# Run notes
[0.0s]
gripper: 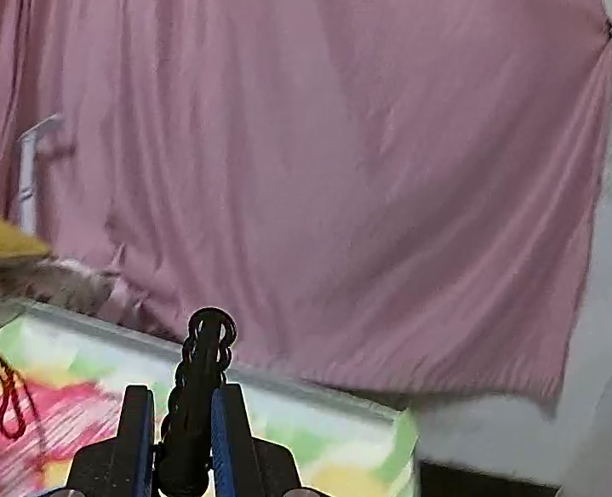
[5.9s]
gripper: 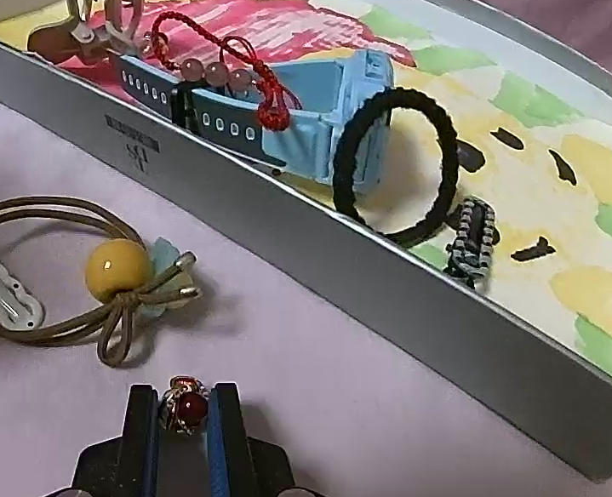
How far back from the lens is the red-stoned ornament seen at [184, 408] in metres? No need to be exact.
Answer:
About 0.1 m
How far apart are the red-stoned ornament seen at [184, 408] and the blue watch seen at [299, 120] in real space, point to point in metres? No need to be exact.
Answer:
About 0.1 m
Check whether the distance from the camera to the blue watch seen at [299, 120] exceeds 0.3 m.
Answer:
No
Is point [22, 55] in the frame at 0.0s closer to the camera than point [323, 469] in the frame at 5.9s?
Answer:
No
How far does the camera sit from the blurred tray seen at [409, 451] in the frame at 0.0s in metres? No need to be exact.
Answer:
About 0.3 m
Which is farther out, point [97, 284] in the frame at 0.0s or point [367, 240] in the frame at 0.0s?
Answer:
Point [367, 240] in the frame at 0.0s
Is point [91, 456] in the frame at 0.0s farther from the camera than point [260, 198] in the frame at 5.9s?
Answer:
No
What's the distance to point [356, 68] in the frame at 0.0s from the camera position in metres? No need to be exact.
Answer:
About 1.2 m
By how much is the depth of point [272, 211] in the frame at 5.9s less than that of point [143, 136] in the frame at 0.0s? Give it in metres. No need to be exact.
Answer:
1.2 m
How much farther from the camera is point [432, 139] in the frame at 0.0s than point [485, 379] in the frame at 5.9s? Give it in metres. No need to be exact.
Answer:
1.1 m
